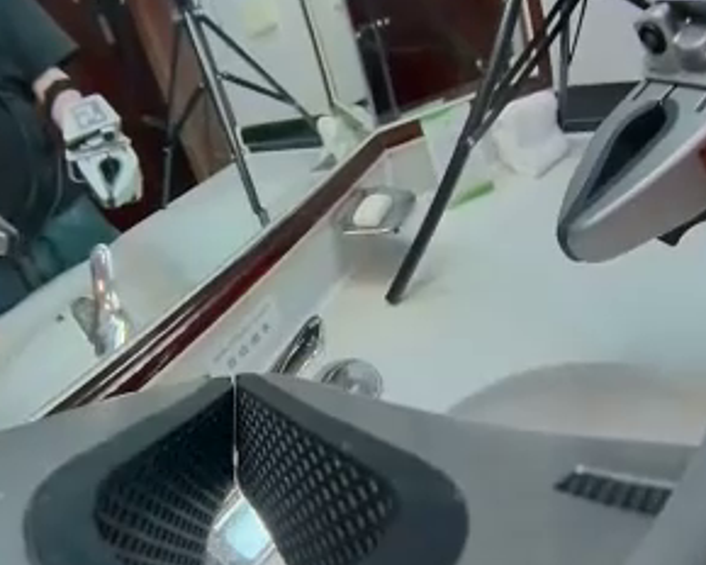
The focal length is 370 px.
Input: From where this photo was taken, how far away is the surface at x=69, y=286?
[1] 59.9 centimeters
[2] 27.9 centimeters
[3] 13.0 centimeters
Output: 1
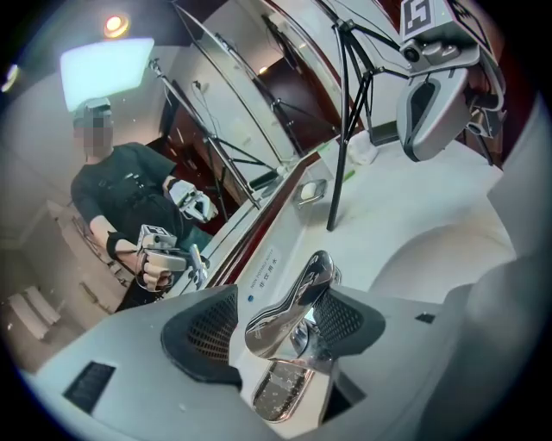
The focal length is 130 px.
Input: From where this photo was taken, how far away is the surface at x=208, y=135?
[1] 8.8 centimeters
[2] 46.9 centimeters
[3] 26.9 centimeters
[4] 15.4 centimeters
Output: 2
